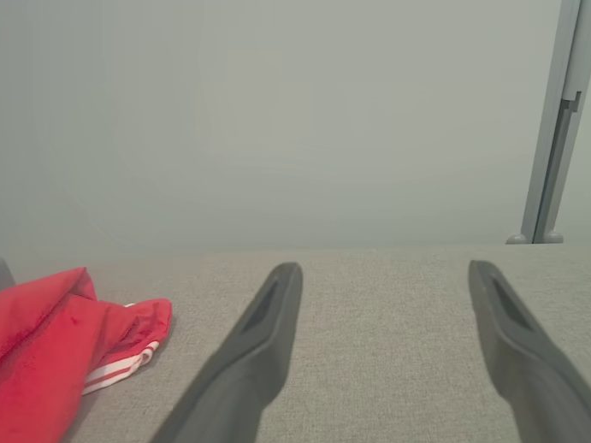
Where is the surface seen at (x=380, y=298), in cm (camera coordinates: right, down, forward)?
(7.6, 7.0, 37.1)

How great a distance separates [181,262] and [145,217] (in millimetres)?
313

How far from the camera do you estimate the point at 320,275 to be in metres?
0.428

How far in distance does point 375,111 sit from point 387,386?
0.496m

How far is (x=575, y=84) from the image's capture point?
622 millimetres

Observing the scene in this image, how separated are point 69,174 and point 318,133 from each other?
402 mm

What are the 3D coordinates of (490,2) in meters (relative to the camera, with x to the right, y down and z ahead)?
(0.284, -0.326, 0.588)

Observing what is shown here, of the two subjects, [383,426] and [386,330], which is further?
[386,330]

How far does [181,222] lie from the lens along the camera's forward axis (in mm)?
782

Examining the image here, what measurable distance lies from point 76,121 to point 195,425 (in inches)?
29.50

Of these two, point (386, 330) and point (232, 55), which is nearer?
point (386, 330)

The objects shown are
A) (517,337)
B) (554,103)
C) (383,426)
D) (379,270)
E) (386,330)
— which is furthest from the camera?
(554,103)

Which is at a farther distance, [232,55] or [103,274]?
[232,55]

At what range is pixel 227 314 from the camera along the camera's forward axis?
1.240ft

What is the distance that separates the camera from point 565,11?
57.8cm

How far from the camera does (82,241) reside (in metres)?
0.814

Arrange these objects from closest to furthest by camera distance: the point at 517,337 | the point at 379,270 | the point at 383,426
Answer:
the point at 517,337 → the point at 383,426 → the point at 379,270

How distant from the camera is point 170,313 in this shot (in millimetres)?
366

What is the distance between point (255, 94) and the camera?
2.236ft

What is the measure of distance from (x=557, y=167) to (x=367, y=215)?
0.355m

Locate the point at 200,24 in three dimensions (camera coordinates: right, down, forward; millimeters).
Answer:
(-129, -279, 650)

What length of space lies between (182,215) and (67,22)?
0.311m

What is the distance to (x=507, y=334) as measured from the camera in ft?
0.245
